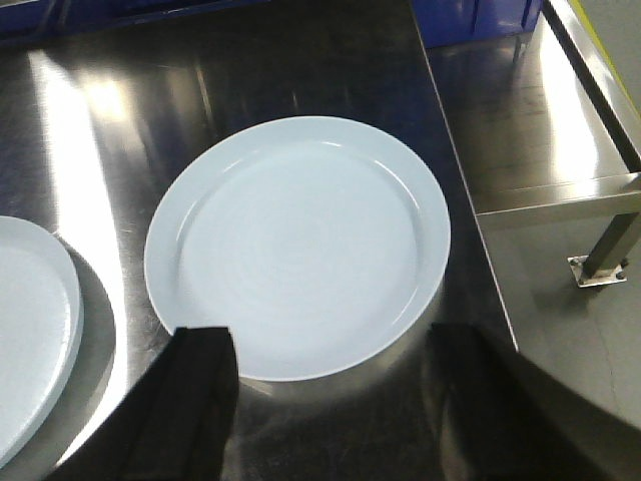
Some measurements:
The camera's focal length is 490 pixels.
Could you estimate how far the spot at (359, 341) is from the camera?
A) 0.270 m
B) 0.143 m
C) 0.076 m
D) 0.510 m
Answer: A
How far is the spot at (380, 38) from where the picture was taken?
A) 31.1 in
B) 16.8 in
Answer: B
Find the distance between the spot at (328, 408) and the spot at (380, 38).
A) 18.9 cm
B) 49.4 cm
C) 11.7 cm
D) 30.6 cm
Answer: D
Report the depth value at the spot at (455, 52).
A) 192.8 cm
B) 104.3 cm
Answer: B
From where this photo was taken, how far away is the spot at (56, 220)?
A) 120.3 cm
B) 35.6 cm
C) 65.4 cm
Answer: B
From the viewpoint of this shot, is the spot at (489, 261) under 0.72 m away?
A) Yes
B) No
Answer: A
